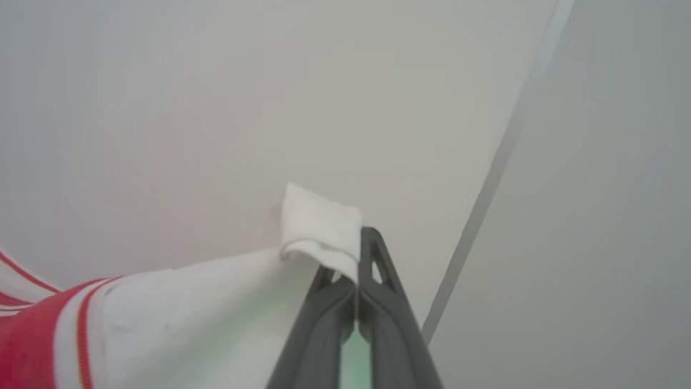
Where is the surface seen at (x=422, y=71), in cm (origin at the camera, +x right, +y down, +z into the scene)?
(8.5, -13.7, 38.6)

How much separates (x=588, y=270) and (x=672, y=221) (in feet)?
0.368

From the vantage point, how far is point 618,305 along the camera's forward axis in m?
0.384

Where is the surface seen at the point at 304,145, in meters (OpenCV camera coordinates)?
(-0.047, -0.054, 0.397)

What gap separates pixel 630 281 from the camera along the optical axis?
0.384m

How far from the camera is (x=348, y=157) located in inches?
15.53

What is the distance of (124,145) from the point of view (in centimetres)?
39.6

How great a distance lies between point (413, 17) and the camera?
377 millimetres

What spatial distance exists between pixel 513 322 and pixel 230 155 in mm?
365

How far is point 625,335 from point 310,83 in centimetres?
45.0

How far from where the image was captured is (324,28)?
0.384m

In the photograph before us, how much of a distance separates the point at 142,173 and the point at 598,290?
1.706 feet

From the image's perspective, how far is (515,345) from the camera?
391mm

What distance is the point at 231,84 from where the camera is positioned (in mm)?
393

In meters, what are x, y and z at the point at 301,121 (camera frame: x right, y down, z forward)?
(-0.050, -0.081, 0.396)

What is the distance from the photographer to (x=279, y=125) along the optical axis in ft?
1.302

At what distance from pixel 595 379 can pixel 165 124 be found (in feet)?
1.839

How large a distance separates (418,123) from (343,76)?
99 millimetres
